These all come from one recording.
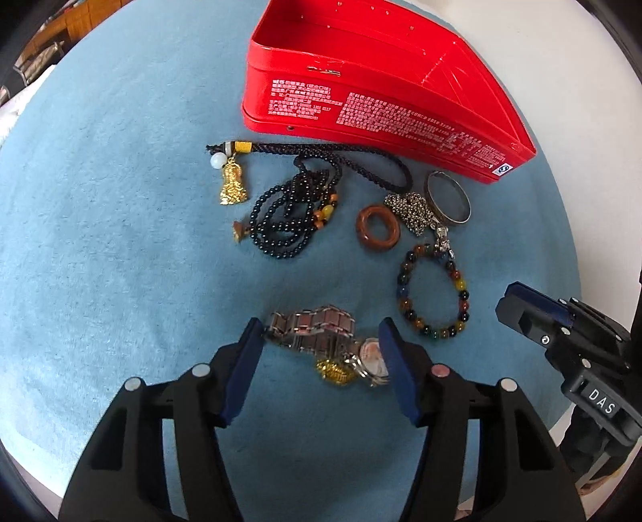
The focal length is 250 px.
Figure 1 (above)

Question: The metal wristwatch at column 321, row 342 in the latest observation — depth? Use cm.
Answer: 12.4 cm

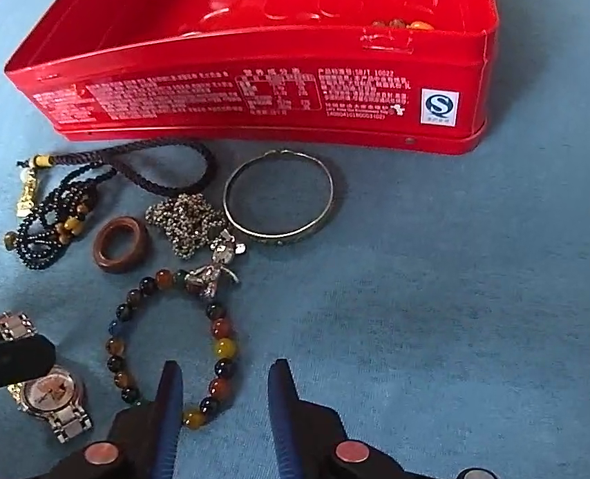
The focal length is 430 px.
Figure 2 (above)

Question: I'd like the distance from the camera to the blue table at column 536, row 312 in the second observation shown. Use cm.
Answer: 13.7 cm

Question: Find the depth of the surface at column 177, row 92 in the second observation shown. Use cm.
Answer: 17.2 cm

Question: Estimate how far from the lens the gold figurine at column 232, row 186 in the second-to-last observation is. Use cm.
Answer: 13.2 cm

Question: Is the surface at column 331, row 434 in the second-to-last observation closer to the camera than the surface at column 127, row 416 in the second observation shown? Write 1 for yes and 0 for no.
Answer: 0

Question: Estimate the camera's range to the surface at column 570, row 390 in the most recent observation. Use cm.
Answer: 12.2 cm

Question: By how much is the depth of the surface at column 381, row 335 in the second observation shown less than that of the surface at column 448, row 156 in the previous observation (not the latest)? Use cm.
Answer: 3.2 cm

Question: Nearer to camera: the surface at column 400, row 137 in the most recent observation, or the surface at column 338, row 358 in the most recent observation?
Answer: the surface at column 338, row 358 in the most recent observation

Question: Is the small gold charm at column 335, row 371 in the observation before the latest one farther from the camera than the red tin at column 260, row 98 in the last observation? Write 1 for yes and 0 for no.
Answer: 0

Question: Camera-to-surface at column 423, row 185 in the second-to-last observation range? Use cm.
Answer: 17.6 cm

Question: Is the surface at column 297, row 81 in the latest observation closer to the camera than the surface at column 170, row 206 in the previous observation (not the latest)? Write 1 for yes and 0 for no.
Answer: 0

